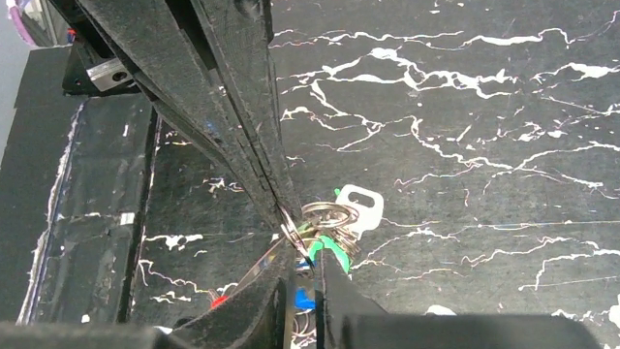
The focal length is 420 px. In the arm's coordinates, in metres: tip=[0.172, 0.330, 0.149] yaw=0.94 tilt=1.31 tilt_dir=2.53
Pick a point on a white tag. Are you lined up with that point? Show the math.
White tag: at (368, 221)
Going straight down, the gripper lands at: (327, 322)
Gap right in the picture ≈ 0.030 m
Gap up in the picture ≈ 0.068 m
Picture right, in the arm's axes = (cos(yaw), sin(yaw)) = (cos(0.94), sin(0.94)) = (0.590, 0.808)
Picture up, in the arm's axes = (-sin(yaw), cos(yaw)) = (-0.808, 0.590)
Move = gap right × picture right + gap up × picture up = 0.030 × (0.590, 0.808) + 0.068 × (-0.808, 0.590) = (-0.037, 0.064) m
New position = tip + move = (0.172, 0.330) + (-0.037, 0.064) = (0.135, 0.394) m
Distance to move = √((-0.037)² + 0.064²) = 0.074 m
Lined up (within 0.02 m)? 0.074 ≥ 0.02, so no
